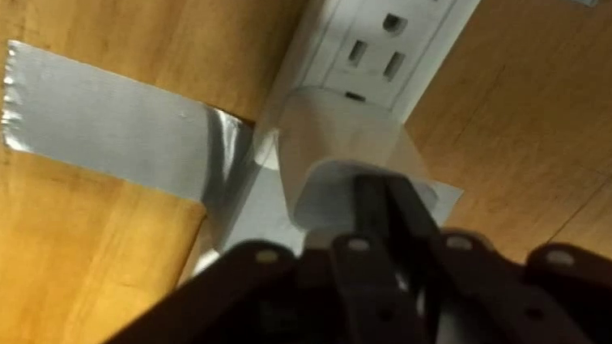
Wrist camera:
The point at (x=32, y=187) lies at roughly twenty-five centimetres from the camera.
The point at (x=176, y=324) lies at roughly ten centimetres from the camera.
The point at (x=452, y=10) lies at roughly eighteen centimetres from the camera.
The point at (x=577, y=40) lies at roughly twenty-two centimetres from the camera.
